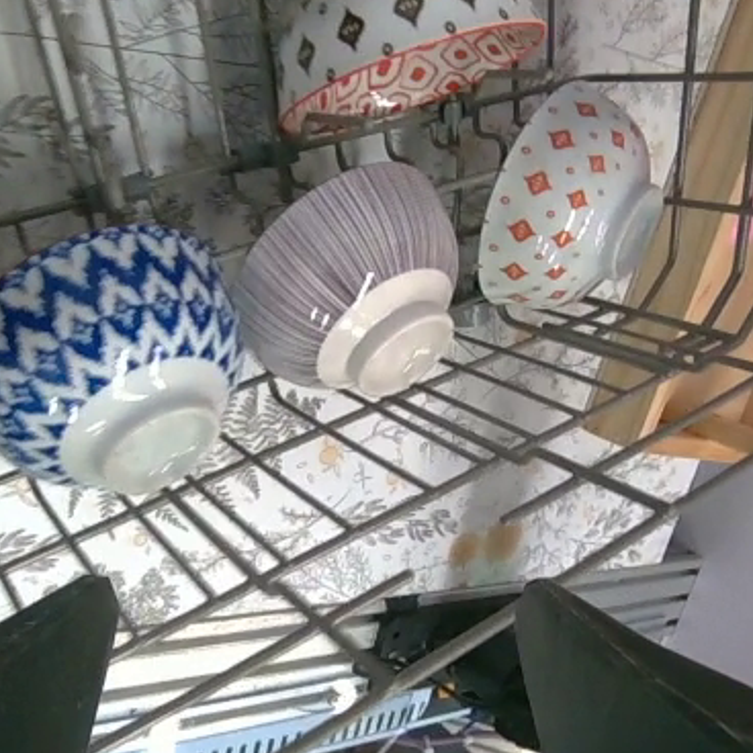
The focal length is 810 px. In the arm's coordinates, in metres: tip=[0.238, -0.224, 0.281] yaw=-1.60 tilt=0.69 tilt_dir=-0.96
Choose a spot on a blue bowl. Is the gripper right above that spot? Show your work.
Blue bowl: pixel (93, 365)
Spot straight below the gripper: (50, 360)
Offset right in the image ~ 0.011 m
Offset up in the image ~ -0.002 m
Image right, in the arm's axes = (cos(yaw), sin(yaw)) = (cos(-1.60), sin(-1.60)) = (-0.029, -1.000)
Image up, in the arm's axes = (-sin(yaw), cos(yaw)) = (1.000, -0.029)
Move = offset right * image right + offset up * image up = 0.011 * (-0.029, -1.000) + (-0.002) * (1.000, -0.029) = (-0.002, -0.011) m
New position = tip + move = (0.238, -0.224) + (-0.002, -0.011) = (0.236, -0.235) m
Distance to move = sqrt((-0.002)**2 + (-0.011)**2) = 0.011 m
Lined up (within 0.02 m)? 0.011 < 0.02, so yes
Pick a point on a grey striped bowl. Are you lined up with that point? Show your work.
Grey striped bowl: pixel (359, 273)
Spot straight below the gripper: (50, 360)
Offset right in the image ~ 0.124 m
Offset up in the image ~ 0.014 m
Image right, in the arm's axes = (cos(yaw), sin(yaw)) = (cos(-1.60), sin(-1.60)) = (-0.029, -1.000)
Image up, in the arm's axes = (-sin(yaw), cos(yaw)) = (1.000, -0.029)
Move = offset right * image right + offset up * image up = 0.124 * (-0.029, -1.000) + 0.014 * (1.000, -0.029) = (0.010, -0.124) m
New position = tip + move = (0.238, -0.224) + (0.010, -0.124) = (0.248, -0.348) m
Distance to move = sqrt(0.010**2 + (-0.124)**2) = 0.124 m
Lined up (within 0.02 m)? 0.124 >= 0.02, so no
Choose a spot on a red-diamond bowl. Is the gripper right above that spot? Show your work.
Red-diamond bowl: pixel (567, 191)
Spot straight below the gripper: (50, 360)
Offset right in the image ~ 0.248 m
Offset up in the image ~ 0.036 m
Image right, in the arm's axes = (cos(yaw), sin(yaw)) = (cos(-1.60), sin(-1.60)) = (-0.029, -1.000)
Image up, in the arm's axes = (-sin(yaw), cos(yaw)) = (1.000, -0.029)
Move = offset right * image right + offset up * image up = 0.248 * (-0.029, -1.000) + 0.036 * (1.000, -0.029) = (0.029, -0.249) m
New position = tip + move = (0.238, -0.224) + (0.029, -0.249) = (0.267, -0.473) m
Distance to move = sqrt(0.029**2 + (-0.249)**2) = 0.251 m
Lined up (within 0.02 m)? 0.251 >= 0.02, so no
